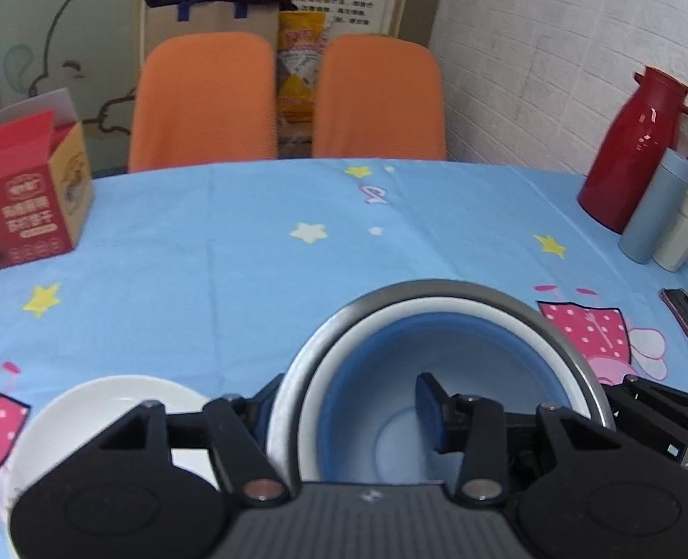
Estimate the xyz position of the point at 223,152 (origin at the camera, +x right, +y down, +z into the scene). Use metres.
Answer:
(-0.296, -0.307, 0.842)

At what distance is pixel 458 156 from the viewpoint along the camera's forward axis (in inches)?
45.48

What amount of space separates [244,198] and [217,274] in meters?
0.134

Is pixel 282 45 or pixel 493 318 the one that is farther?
pixel 282 45

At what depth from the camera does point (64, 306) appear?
0.280 metres

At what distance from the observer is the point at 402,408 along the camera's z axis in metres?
0.149

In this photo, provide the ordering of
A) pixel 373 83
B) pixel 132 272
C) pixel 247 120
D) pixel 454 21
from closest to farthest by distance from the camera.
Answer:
pixel 132 272, pixel 247 120, pixel 373 83, pixel 454 21

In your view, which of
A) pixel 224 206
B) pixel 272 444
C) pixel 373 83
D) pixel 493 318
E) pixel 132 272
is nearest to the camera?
pixel 272 444

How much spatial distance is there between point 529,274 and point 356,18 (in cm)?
121.4

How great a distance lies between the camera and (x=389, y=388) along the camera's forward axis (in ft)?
0.482

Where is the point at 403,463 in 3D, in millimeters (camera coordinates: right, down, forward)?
(23, 74, 136)

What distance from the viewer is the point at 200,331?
285mm

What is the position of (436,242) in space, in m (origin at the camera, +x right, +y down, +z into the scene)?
(0.103, -0.042, 0.406)

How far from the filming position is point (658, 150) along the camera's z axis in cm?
41.0

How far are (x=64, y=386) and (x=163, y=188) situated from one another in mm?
290

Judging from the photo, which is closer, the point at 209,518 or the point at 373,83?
the point at 209,518

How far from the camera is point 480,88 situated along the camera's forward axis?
0.983 metres

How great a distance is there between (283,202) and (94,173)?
1.358m

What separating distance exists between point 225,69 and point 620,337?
917mm

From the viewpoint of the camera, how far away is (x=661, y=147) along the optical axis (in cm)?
40.5

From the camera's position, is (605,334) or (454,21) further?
(454,21)

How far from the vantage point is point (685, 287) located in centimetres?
42.1

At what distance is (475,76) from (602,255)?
81.0 cm
